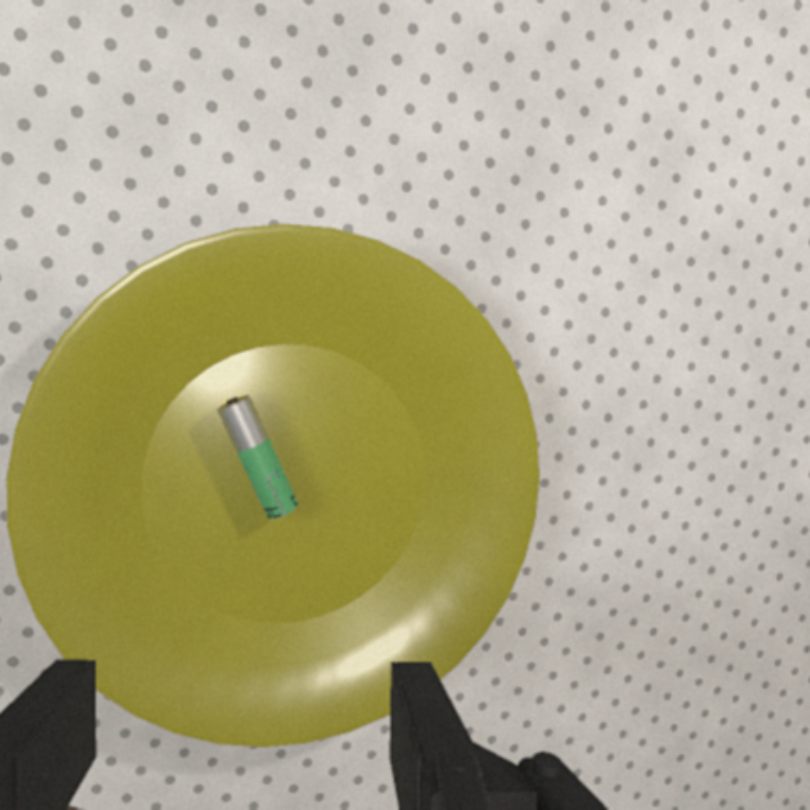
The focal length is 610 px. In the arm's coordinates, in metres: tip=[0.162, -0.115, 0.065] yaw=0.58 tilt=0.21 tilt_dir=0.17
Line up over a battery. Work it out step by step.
Battery: at (257, 456)
Where the gripper would land: (222, 538)
Gap right in the picture ≈ 0.013 m
Gap up in the picture ≈ 0.038 m
Picture right, in the arm's axes = (cos(yaw), sin(yaw)) = (cos(0.58), sin(0.58)) = (0.836, 0.548)
Picture up, in the arm's axes = (-sin(yaw), cos(yaw)) = (-0.548, 0.836)
Move = gap right * picture right + gap up * picture up = 0.013 * (0.836, 0.548) + 0.038 * (-0.548, 0.836) = (-0.010, 0.039) m
New position = tip + move = (0.162, -0.115) + (-0.010, 0.039) = (0.152, -0.076) m
Length of the move = sqrt((-0.010)^2 + 0.039^2) = 0.040 m
Lined up before moving (within 0.02 m)? 0.040 >= 0.02, so no
